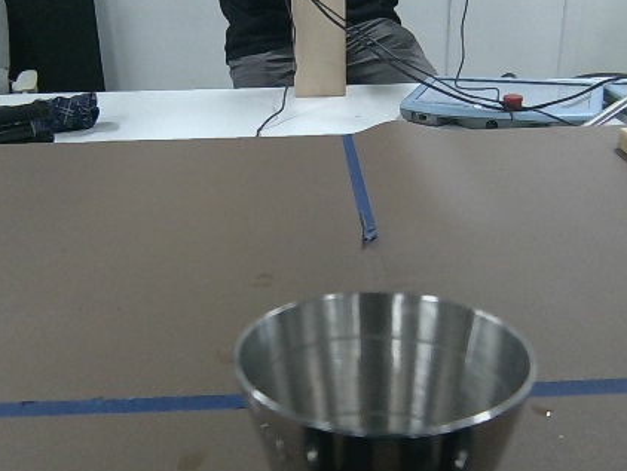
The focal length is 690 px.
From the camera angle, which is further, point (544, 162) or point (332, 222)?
point (544, 162)

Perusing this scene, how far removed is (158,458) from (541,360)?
0.585 feet

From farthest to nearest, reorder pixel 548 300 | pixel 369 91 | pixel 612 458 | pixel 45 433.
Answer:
pixel 369 91, pixel 548 300, pixel 45 433, pixel 612 458

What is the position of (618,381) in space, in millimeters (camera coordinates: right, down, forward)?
(137, 65, 311)

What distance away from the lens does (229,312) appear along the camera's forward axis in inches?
14.75

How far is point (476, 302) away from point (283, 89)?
100.6 centimetres

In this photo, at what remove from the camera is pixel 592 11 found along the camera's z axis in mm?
2478

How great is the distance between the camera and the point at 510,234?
1.497 ft

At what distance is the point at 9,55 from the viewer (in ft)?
7.419

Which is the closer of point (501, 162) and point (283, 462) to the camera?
point (283, 462)

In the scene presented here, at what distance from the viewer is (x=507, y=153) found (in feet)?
1.992

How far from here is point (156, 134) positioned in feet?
3.491

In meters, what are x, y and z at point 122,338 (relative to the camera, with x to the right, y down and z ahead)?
(-0.097, 0.052, 0.355)

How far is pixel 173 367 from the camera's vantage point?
1.085 ft

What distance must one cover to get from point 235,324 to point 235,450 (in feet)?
0.310

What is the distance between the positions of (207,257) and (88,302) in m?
0.080

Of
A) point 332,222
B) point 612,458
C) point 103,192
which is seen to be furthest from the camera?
point 103,192

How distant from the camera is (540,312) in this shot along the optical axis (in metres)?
0.365

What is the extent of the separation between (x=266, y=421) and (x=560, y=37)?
262.3cm

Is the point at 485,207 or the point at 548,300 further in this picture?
the point at 485,207

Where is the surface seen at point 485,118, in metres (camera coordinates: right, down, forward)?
(0.252, -0.173, 1.007)

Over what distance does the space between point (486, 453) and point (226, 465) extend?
0.123 meters

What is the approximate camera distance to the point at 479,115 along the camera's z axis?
1.013 m
